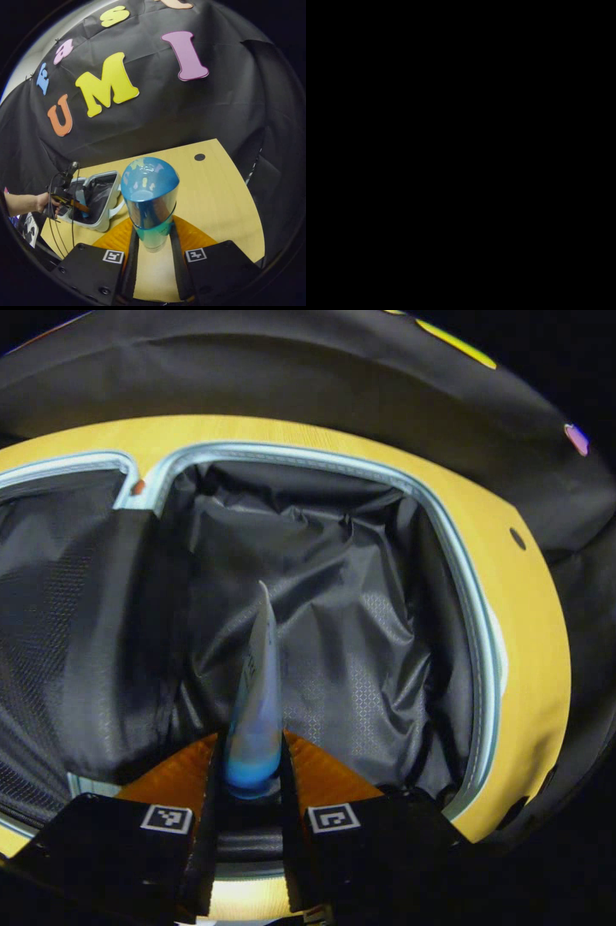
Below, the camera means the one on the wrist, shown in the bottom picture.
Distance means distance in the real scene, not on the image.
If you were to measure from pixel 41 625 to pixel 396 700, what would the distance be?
0.804 feet

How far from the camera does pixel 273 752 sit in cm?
10.7

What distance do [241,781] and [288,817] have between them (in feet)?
0.143

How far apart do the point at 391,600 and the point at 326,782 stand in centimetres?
16.9

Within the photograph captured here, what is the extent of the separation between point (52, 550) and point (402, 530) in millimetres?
276

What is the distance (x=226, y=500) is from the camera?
201mm

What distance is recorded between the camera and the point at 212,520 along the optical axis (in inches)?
7.65

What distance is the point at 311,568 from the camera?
0.205 m

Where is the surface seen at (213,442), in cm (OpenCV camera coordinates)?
(-6.0, -14.7, 15.0)

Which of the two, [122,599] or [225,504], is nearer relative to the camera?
[122,599]

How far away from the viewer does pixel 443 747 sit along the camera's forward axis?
6.46 inches

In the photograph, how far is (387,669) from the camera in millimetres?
197

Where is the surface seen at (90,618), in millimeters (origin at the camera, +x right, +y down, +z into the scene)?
(-96, 0, 93)

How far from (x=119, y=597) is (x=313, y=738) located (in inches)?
5.85

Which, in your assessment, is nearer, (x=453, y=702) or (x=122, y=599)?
(x=122, y=599)

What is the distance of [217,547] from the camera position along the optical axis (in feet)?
0.611

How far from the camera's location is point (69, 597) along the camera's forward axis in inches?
4.31

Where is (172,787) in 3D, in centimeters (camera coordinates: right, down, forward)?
(-4.6, 7.2, 7.3)

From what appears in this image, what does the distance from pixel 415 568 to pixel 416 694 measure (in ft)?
0.372

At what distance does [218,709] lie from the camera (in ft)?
0.484

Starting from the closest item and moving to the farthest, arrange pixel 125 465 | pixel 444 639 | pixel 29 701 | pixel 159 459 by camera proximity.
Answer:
1. pixel 29 701
2. pixel 125 465
3. pixel 444 639
4. pixel 159 459

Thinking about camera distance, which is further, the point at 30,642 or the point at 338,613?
the point at 338,613

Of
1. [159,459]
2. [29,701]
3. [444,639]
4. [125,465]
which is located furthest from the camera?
[159,459]
